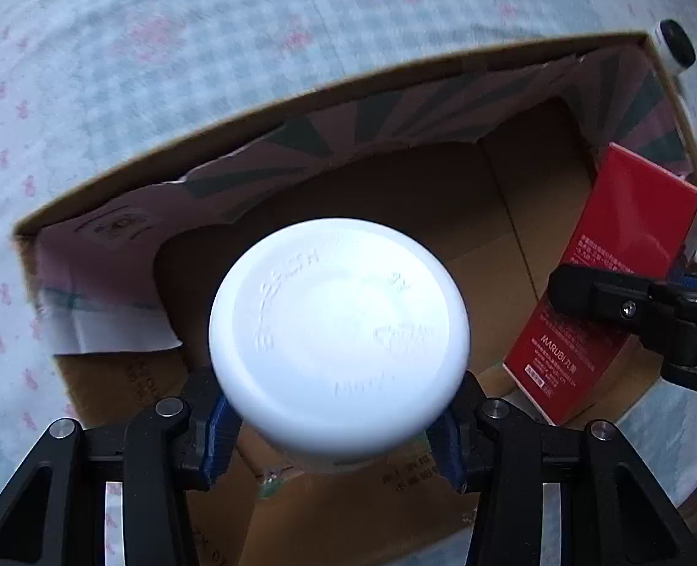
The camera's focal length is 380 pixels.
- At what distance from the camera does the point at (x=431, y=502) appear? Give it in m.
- 0.137 m from the camera.
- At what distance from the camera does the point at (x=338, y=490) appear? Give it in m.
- 0.167 m from the camera.
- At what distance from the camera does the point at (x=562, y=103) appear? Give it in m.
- 0.213 m from the camera.
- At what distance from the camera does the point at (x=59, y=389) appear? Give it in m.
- 0.184 m from the camera.
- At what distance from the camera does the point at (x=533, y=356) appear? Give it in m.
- 0.160 m from the camera.
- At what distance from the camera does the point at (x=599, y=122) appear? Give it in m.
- 0.192 m from the camera.
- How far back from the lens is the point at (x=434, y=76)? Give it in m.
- That's 0.115 m.
